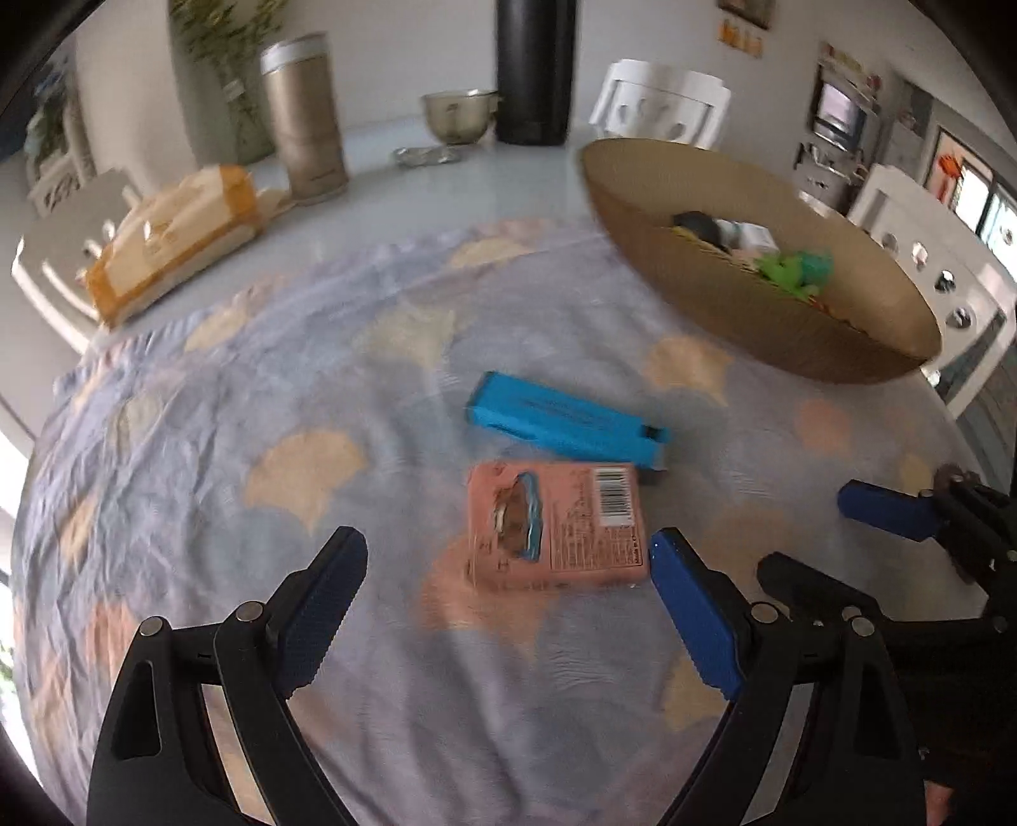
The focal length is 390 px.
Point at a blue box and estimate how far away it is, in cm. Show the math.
Position in the image: (566, 423)
Edges: (471, 394), (662, 457)
Span in pixels = sqrt((662 - 471)^2 + (457 - 394)^2) = 201 px
Real span ≈ 7.9 cm
Distance = focal length * real span / span in pixels = 390 * 7.9 / 201 = 15.3 cm
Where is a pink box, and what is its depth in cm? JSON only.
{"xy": [553, 528], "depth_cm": 11.6}
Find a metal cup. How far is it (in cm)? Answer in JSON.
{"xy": [458, 115], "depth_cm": 39.7}
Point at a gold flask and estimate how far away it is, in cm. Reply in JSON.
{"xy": [306, 128], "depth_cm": 26.7}
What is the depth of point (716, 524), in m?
0.134
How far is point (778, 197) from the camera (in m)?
0.231
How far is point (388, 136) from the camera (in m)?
0.519
